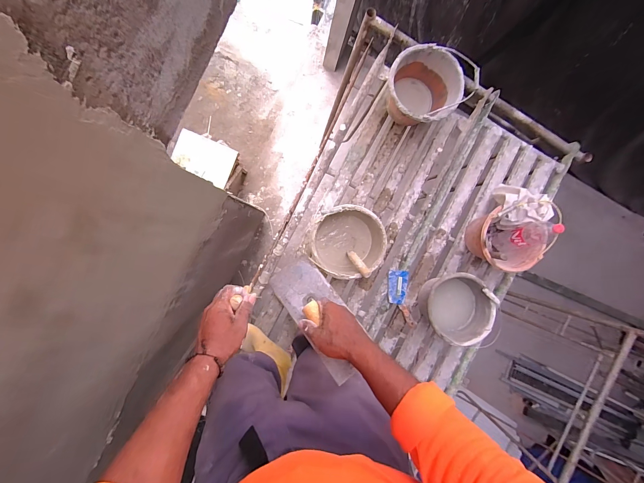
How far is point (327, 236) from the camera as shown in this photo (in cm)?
111.5

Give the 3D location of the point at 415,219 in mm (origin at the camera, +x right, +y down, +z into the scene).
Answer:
(422, -100, 1279)

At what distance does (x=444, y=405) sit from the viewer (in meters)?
0.349

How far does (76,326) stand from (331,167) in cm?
96.8

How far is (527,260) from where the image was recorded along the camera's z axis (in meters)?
1.142

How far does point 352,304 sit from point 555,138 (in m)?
1.233

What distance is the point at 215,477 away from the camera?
457 millimetres

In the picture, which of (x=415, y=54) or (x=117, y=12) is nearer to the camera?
(x=117, y=12)

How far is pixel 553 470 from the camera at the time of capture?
5.565 feet

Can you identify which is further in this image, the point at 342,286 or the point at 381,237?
the point at 342,286

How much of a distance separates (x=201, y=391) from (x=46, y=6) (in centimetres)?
44.0

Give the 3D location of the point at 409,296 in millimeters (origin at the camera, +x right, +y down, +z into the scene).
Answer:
(396, 250, 1278)

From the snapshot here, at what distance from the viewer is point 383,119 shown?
4.071 ft

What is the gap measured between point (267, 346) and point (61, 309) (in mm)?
742

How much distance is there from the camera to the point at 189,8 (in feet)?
1.443

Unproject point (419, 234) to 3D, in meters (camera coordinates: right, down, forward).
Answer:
(0.439, -0.031, 1.281)

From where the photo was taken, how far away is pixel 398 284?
1.231m

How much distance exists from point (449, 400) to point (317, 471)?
182mm

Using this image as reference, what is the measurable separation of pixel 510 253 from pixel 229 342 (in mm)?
1169

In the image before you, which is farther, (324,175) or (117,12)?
(324,175)

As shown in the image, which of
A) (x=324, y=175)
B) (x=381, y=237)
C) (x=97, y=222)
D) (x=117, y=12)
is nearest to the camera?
(x=117, y=12)

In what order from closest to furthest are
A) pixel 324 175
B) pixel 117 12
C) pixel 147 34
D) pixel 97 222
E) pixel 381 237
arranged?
pixel 117 12
pixel 147 34
pixel 97 222
pixel 381 237
pixel 324 175

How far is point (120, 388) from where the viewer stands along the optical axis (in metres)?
1.029
